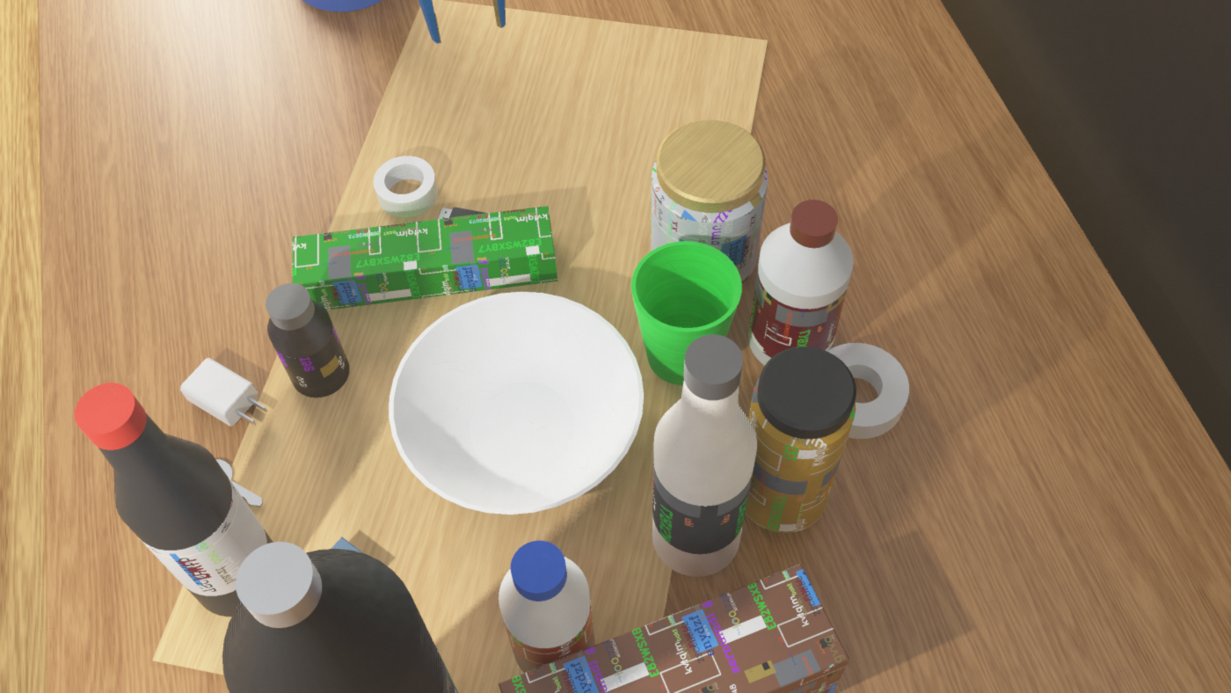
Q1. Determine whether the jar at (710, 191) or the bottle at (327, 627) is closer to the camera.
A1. Closer: the bottle

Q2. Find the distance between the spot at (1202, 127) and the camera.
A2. Roughly 83.7 centimeters.

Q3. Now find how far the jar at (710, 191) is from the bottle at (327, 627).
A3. Straight line: 43.8 centimeters.

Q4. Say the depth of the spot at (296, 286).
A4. 79.6 centimeters.

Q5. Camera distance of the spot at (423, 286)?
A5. Looks like 89.0 centimeters.

